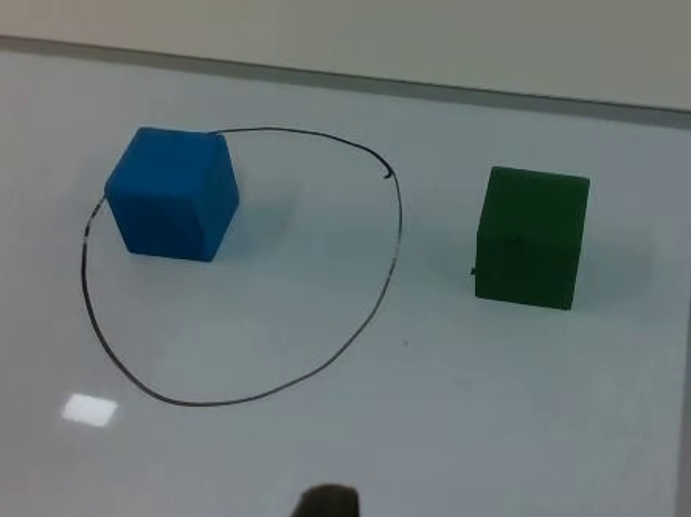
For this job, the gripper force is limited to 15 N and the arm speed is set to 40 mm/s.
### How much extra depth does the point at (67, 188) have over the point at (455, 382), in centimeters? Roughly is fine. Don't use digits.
thirteen centimetres

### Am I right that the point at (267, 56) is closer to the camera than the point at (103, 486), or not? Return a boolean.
false

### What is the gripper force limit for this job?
The gripper force limit is 15 N.

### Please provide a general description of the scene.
A blue cube and a green cube rest on a glossy white surface. A rough, dark loop is drawn on the surface, with the blue cube at its upper left edge and the green cube outside it to the right. A bright reflection is visible at the lower left.

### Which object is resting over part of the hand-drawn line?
The blue cube.

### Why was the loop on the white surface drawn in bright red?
It is dark or black, not red.

